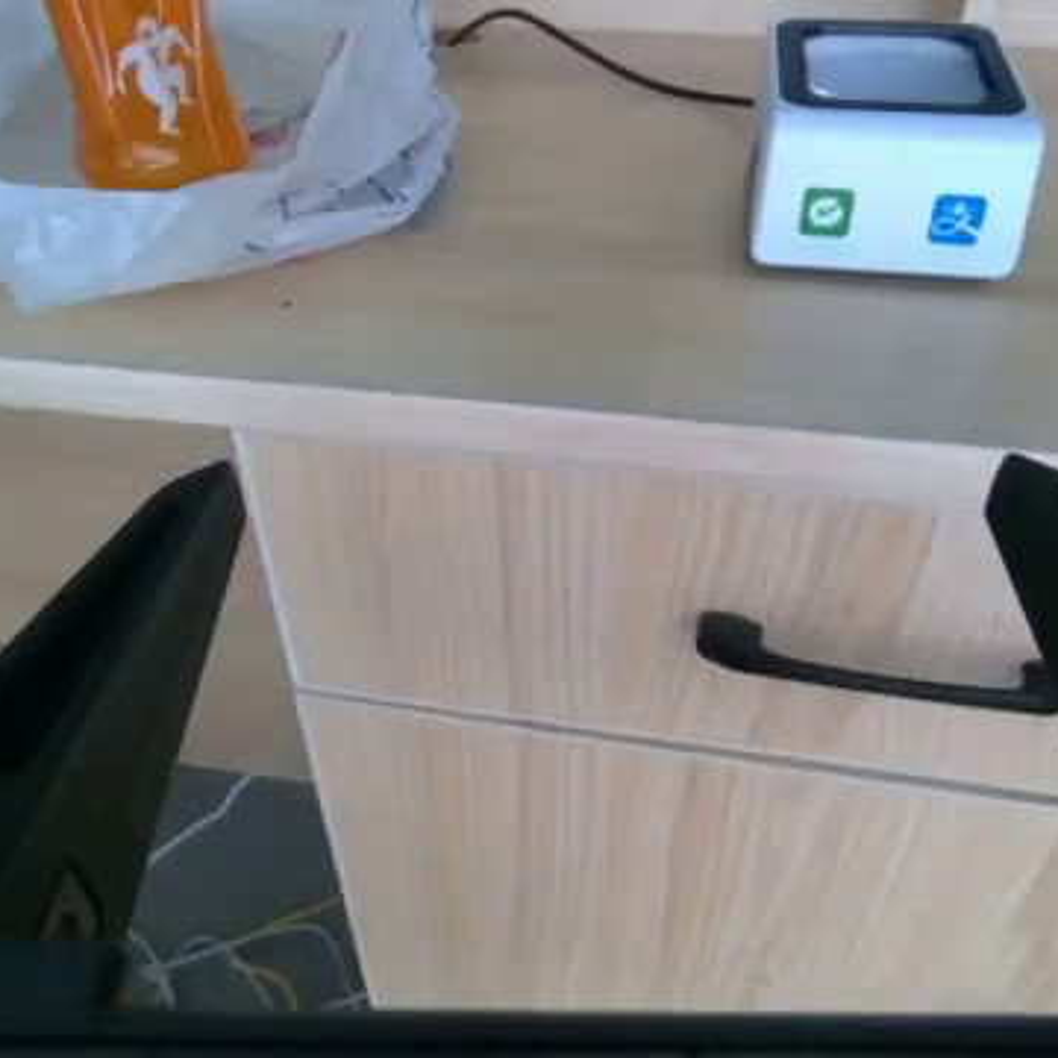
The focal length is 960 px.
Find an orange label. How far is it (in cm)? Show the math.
Position in the image: (160, 116)
Edges: (75, 101), (224, 71)
Size in pixels = √((224 - 75)² + (101 - 71)²) = 152 px
Real size ≈ 5.7 cm
Depth = focal length × real size / size in pixels = 960 × 5.7 / 152 = 36.0 cm
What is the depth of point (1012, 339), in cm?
33.9
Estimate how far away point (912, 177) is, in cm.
34.7
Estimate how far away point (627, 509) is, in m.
0.323
